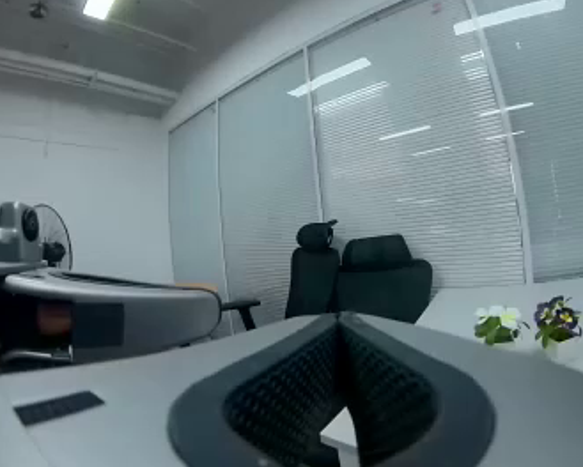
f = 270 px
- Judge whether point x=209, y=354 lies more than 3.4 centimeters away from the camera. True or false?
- True.
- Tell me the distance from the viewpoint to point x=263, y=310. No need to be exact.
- Approx. 209 centimeters.
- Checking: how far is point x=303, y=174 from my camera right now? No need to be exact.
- Approx. 171 centimeters.
